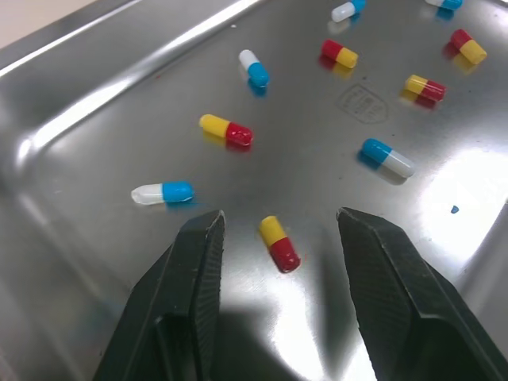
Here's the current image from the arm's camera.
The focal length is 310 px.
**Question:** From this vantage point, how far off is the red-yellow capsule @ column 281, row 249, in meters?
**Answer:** 0.106 meters

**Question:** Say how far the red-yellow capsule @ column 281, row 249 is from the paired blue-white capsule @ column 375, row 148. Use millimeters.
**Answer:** 57 millimeters

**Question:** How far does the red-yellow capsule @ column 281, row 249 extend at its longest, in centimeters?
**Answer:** 2.0 centimeters

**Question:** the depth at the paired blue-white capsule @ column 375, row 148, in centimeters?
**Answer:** 12.5 centimeters

